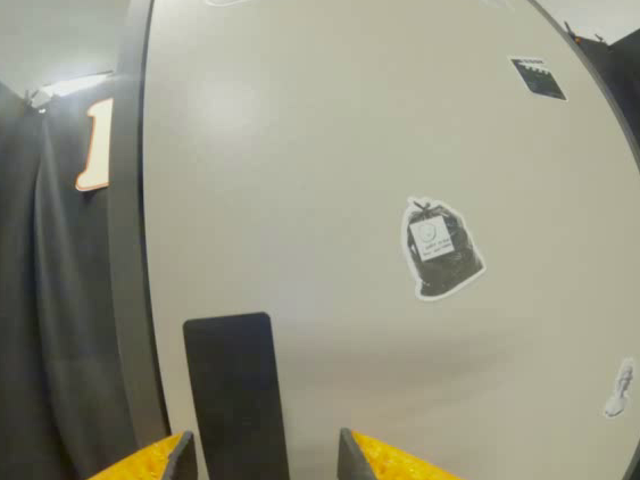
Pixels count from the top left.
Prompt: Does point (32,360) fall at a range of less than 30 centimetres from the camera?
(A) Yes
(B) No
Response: (B) No

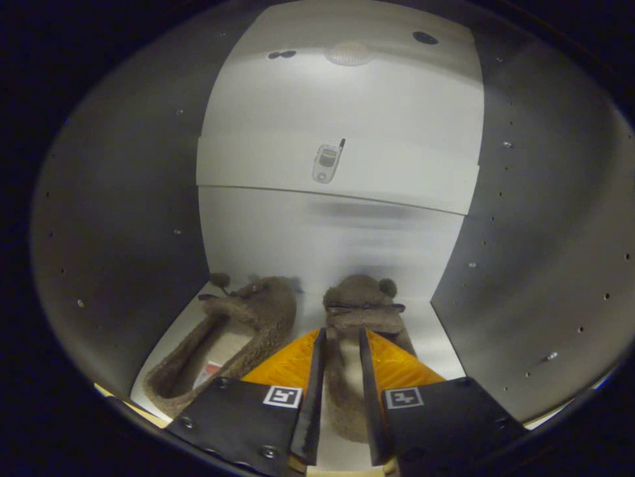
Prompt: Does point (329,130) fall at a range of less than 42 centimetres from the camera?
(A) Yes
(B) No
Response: (A) Yes

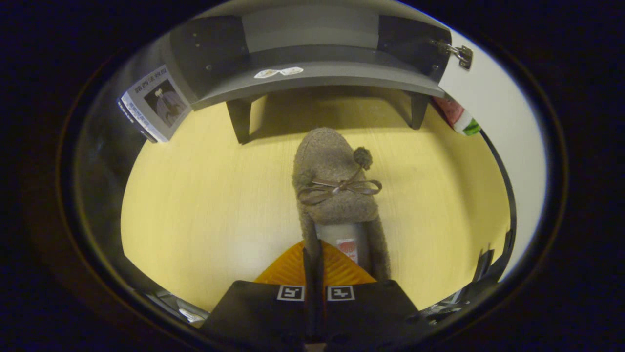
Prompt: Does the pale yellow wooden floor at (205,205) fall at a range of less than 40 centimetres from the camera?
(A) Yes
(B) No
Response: (A) Yes

